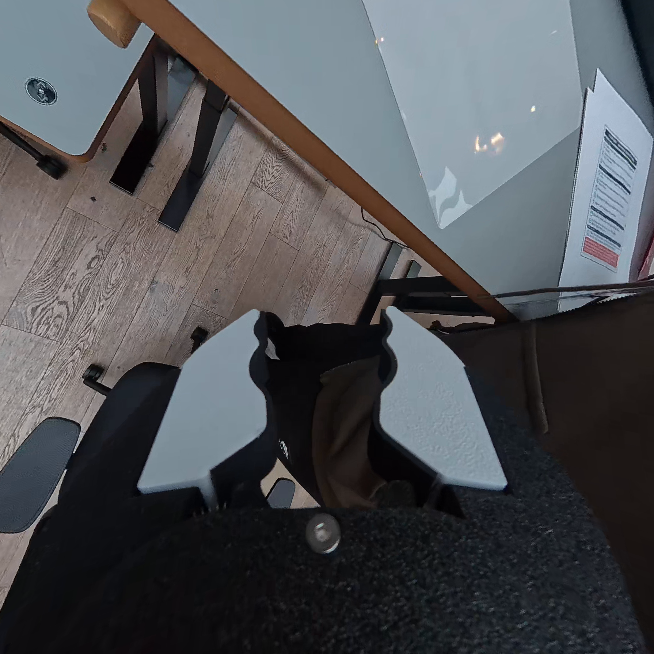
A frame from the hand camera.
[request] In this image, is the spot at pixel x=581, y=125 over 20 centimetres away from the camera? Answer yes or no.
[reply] yes
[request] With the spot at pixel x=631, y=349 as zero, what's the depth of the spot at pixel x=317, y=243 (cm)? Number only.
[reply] 127.2
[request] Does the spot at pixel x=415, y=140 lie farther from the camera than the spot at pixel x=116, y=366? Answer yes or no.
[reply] no
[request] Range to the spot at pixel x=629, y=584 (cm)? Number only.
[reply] 17.3
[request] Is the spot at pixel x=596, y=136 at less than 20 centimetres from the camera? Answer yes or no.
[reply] no
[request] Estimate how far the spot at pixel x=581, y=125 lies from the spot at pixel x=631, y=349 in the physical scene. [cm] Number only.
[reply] 32.1
